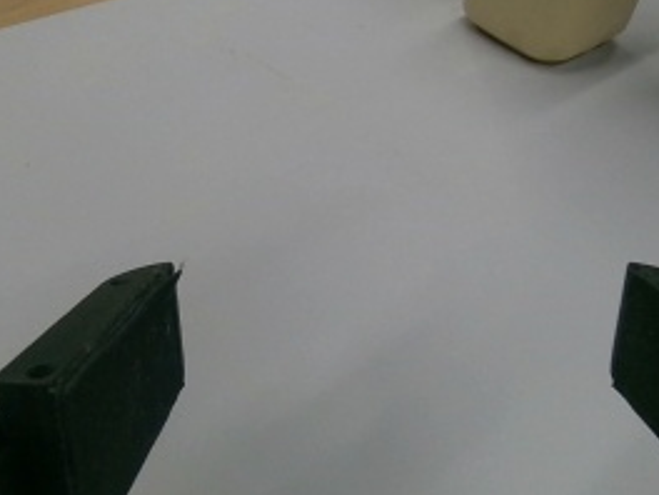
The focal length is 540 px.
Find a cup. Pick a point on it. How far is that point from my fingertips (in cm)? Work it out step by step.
Where the fingertips would meet: at (386, 296), depth ≈ 11.4 cm
Cup: at (555, 8), depth ≈ 28.4 cm
Ahead = object depth - fingertip depth = 28.4 - 11.4 = 17.0 cm
Right of the fingertips ≈ 10.4 cm
Down from the fingertips ≈ -14.0 cm
Straight-line distance = sqrt(ahead^2 + right^2 + down^2) = sqrt(17.0^2 + 10.4^2 + (-14.0)^2) = 24.4 cm
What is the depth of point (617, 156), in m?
0.261
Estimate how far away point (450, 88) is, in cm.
29.3
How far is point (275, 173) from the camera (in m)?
0.244
